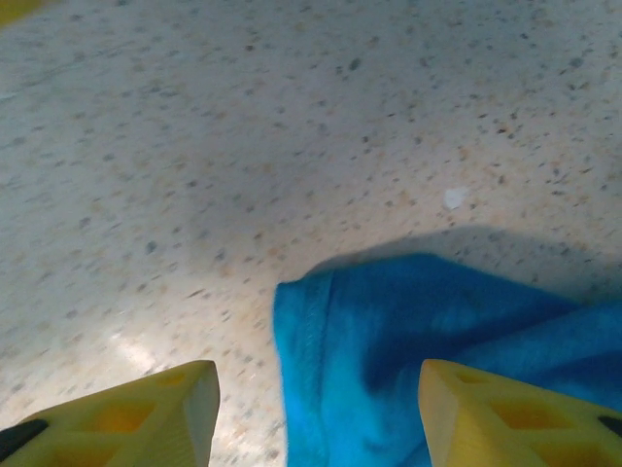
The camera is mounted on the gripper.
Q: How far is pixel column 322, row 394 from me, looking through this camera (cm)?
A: Around 12.8 cm
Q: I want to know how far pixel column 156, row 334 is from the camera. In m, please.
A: Around 0.144 m
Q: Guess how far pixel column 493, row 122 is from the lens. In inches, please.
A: Around 5.7 in
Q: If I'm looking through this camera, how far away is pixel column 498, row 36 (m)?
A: Around 0.145 m
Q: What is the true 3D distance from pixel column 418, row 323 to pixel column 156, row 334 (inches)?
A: Around 3.8 in
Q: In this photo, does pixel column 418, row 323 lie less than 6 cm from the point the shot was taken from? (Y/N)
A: N
